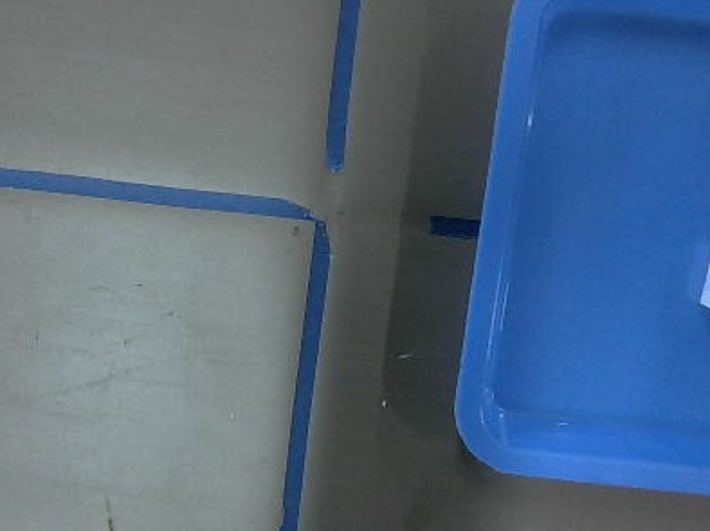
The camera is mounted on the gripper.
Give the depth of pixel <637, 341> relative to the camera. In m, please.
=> About 0.466m.
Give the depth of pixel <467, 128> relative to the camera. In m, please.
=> About 0.443m.
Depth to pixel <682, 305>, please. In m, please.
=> About 0.464m.
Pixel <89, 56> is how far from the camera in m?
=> About 0.428m.
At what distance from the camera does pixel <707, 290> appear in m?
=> About 0.453m.
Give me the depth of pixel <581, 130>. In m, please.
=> About 0.444m.
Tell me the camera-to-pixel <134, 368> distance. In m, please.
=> About 0.459m.
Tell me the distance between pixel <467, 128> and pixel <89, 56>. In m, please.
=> About 0.202m.
